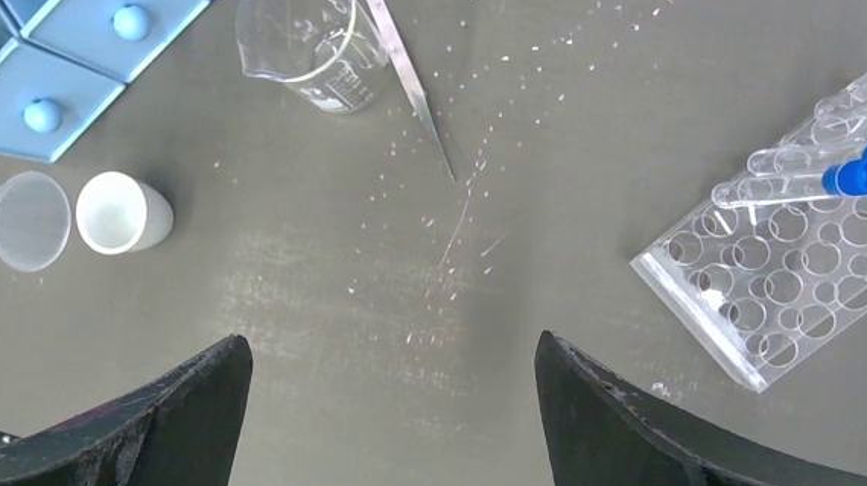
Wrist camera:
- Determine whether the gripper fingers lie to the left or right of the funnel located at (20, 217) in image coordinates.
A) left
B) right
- B
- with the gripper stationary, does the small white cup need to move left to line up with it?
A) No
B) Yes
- A
